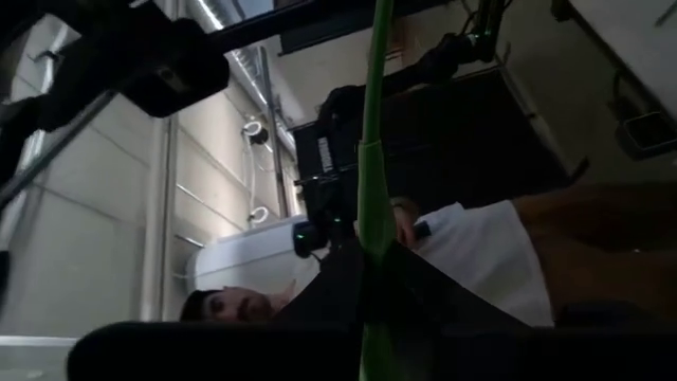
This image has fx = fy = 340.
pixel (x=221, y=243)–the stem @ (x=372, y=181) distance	3.2 m
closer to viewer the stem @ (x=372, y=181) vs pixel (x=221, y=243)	the stem @ (x=372, y=181)
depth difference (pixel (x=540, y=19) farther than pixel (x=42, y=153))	1.5 m
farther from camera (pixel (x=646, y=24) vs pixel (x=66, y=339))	pixel (x=66, y=339)
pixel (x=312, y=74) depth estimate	5.6 m
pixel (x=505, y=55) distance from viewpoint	2.7 m
